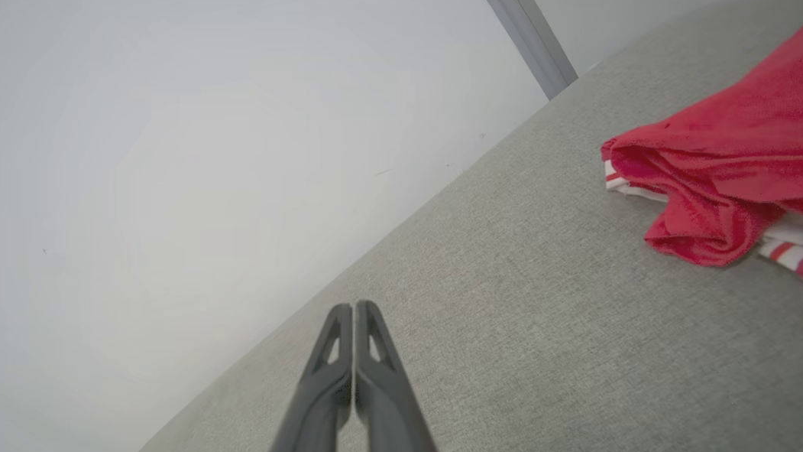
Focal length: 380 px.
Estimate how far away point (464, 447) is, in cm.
20.5
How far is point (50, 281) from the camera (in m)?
0.530
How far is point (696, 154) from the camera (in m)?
0.169
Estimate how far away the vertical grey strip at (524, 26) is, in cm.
52.0
